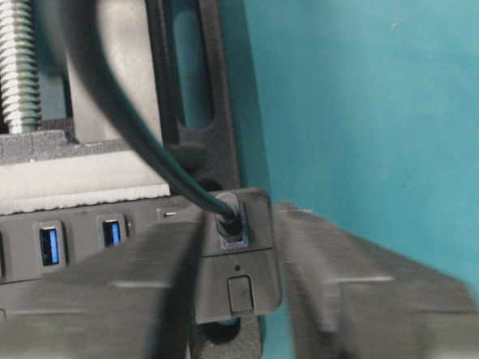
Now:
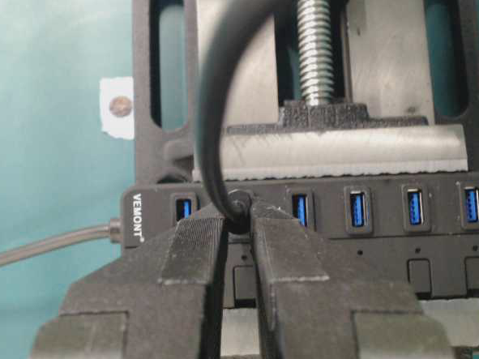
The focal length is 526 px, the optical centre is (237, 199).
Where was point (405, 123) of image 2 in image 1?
[108, 149]
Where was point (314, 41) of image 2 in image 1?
[15, 63]
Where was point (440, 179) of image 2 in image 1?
[141, 206]
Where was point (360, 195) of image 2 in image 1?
[53, 231]
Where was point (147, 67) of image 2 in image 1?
out of view
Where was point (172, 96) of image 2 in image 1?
out of view
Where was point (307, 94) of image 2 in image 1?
[9, 120]
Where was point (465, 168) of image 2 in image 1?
[167, 192]
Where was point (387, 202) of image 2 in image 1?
[82, 235]
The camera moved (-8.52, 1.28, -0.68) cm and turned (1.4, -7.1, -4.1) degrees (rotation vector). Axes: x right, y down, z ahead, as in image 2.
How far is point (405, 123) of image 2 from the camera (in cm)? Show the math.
Same point in image 1: (108, 149)
Lens distortion: small
Corrected for the turn = (108, 149) rotated by (-1.4, 7.1, 4.1) degrees = (179, 156)
Disparity in x = 179 − 405 = -226 px
Pixels from centre = 179 − 237 = -58 px
Depth = (focal length × move right − pixels from centre × move ahead) ÷ disparity = (526 × (-8.52) − (-58) × (-0.68)) ÷ (-226) = (-4481.52 − 39.44) ÷ (-226) = -4520.96 ÷ (-226) = 20.0 cm
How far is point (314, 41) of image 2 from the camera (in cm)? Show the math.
Same point in image 1: (15, 63)
Lens distortion: small
Corrected for the turn = (15, 63) rotated by (-1.4, 7.1, 4.1) degrees = (99, 69)
Disparity in x = 99 − 314 = -215 px
Pixels from centre = 99 − 237 = -138 px
Depth = (focal length × move right − pixels from centre × move ahead) ÷ disparity = (526 × (-8.52) − (-138) × (-0.68)) ÷ (-215) = (-4481.52 − 93.84) ÷ (-215) = -4575.36 ÷ (-215) = 21.3 cm
